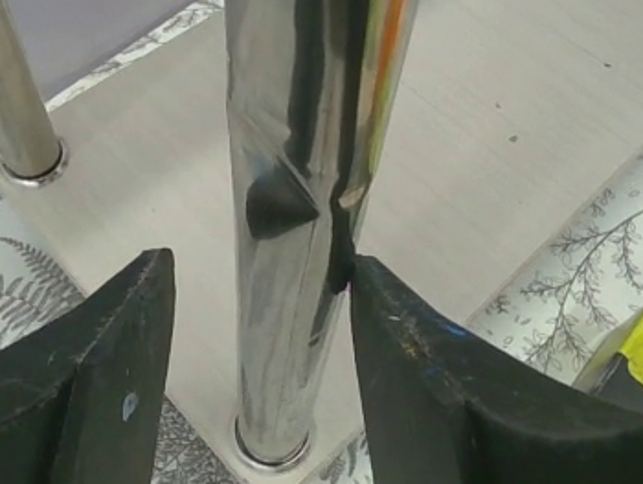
The point at 94,271 appears at a camera distance of 288 millimetres.
From where the picture was taken, the point at 517,129 is about 344 millimetres away.
The distance between the camera and the point at 100,405 comes out to 85 millimetres.
The depth at the point at 467,138 is 339 millimetres.
Measured point to point, the point at 517,129 and the point at 180,427 are 207 millimetres apart.
